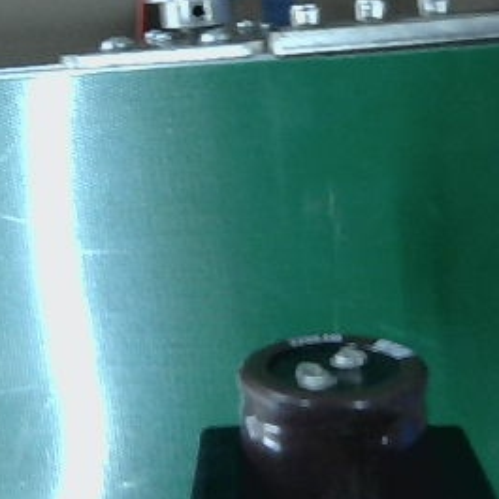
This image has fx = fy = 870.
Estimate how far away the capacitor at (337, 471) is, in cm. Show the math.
Actual size ≈ 2.8 cm
Edges: (246, 472), (423, 471)
Size in the image = √((423 − 246)² + (472 − 471)²) = 177 px
Depth = focal length × actual size ÷ size in the image = 870 × 2.8 ÷ 177 = 13.8 cm
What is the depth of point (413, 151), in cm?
19.2
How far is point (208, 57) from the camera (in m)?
0.199
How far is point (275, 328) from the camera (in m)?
0.207
